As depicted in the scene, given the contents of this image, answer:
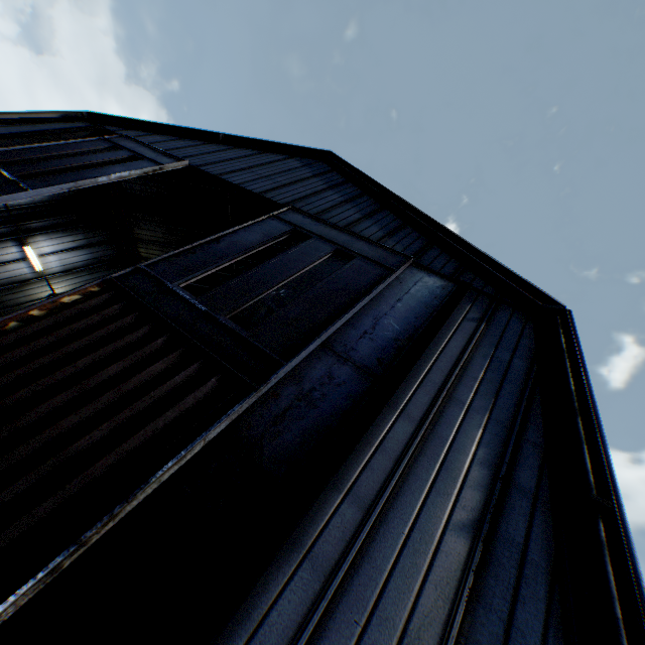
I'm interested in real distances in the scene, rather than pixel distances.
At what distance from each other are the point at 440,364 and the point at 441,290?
8.86 ft

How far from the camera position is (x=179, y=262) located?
7922 millimetres

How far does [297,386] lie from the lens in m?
5.73

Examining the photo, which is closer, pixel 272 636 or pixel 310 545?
pixel 272 636

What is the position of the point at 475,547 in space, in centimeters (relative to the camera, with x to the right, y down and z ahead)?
(198, 292, 418)

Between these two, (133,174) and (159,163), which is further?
(159,163)

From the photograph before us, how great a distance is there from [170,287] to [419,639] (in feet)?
23.3

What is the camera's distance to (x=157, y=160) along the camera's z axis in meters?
13.1

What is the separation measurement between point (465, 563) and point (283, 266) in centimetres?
676

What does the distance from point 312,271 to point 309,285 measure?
2.15 ft

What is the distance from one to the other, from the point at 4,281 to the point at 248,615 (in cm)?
2400

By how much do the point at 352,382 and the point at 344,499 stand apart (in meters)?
2.02

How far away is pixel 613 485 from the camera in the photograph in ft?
15.2

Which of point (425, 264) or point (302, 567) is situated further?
point (425, 264)

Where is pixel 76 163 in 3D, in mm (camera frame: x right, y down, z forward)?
(-9121, -5875, 11938)

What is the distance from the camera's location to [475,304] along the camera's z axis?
8242 millimetres

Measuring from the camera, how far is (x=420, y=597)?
12.3ft

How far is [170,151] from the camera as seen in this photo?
1464 cm

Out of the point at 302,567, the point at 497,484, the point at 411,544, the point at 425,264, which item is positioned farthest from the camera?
the point at 425,264

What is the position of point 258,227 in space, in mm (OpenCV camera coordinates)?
(-1933, -2877, 9742)

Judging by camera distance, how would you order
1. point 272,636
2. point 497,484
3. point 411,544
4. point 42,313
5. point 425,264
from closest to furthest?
1. point 272,636
2. point 411,544
3. point 497,484
4. point 42,313
5. point 425,264

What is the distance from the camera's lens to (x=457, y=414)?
568cm

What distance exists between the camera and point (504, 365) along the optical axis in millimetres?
6730
